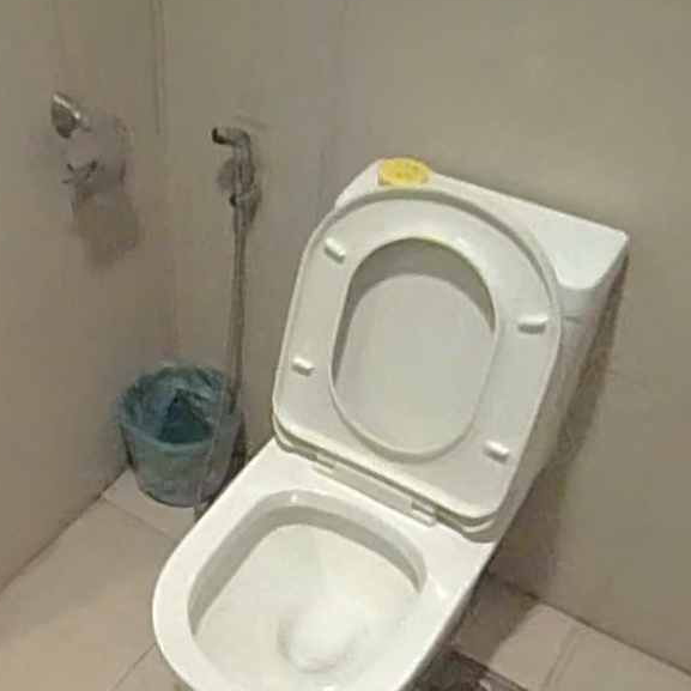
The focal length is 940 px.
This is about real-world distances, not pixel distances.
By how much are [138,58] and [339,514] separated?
0.786 metres

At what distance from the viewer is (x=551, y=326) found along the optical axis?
4.014ft

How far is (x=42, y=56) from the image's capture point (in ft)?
4.694

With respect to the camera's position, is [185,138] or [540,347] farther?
[185,138]

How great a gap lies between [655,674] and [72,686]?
102.2cm

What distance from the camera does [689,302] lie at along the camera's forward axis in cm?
152.0

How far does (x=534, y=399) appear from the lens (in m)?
1.265

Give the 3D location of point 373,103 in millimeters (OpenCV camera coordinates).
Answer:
(35, -386, 1588)

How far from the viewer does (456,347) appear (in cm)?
130.1

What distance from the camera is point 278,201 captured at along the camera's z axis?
1686 mm

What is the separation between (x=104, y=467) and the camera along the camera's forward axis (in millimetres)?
1914

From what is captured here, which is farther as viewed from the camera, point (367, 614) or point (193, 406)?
point (193, 406)

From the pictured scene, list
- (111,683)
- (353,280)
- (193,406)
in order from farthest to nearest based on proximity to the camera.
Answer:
(193,406) → (111,683) → (353,280)

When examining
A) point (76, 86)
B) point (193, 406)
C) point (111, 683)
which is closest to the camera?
point (76, 86)

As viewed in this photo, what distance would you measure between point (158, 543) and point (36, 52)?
0.978 m

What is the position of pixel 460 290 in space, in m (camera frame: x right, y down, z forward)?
(0.142, -0.069, 1.277)

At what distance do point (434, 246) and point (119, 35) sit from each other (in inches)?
24.79

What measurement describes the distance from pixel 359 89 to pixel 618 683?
109.4cm

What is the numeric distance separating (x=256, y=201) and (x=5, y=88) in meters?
0.473

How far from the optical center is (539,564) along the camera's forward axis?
5.803ft

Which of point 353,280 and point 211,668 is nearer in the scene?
point 211,668

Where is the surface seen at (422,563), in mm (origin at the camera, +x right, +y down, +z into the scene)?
(110, 327, 1421)

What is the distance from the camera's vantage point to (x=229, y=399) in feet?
6.166
